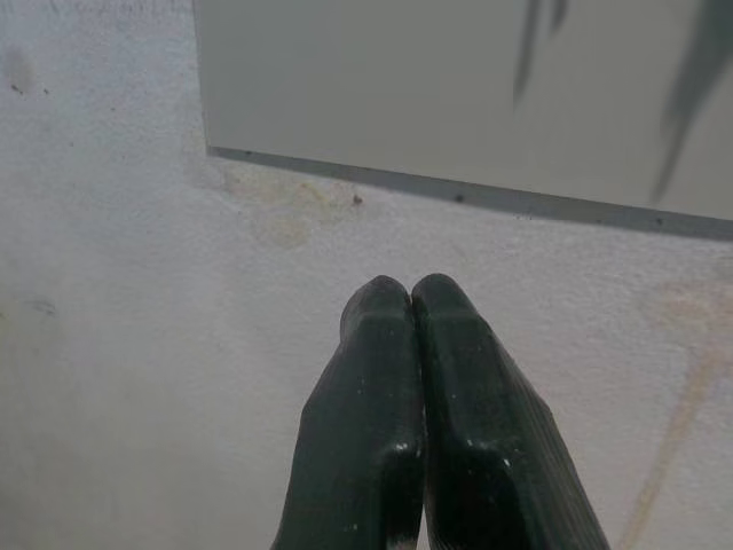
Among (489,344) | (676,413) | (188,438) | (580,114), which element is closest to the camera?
(489,344)

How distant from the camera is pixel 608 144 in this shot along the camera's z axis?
0.184m

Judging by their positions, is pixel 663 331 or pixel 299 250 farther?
pixel 299 250

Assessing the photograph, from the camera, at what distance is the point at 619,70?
173 mm

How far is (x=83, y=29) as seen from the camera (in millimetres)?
257

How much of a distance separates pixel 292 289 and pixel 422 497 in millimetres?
228

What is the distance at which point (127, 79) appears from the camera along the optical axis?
260mm

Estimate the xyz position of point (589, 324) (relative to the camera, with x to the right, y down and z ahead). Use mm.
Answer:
(106, 26, 221)

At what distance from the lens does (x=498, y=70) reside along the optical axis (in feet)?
0.616

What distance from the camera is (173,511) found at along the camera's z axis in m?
0.466

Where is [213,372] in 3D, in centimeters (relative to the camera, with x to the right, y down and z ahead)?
(-11.4, 7.6, 34.4)

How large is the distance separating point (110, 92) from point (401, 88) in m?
0.178

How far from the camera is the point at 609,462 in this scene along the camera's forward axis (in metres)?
0.248

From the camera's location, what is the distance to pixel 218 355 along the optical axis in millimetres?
334

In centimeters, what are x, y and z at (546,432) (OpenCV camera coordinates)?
(2.4, 2.2, 6.2)

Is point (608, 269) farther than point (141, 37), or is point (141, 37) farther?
point (141, 37)

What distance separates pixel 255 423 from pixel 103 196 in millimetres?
194

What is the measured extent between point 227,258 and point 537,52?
20.5 centimetres

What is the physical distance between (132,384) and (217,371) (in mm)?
104

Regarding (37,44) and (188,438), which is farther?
(188,438)

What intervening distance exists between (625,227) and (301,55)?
16.4cm

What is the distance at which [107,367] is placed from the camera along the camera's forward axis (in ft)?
1.296

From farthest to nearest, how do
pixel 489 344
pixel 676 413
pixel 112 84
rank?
1. pixel 112 84
2. pixel 676 413
3. pixel 489 344
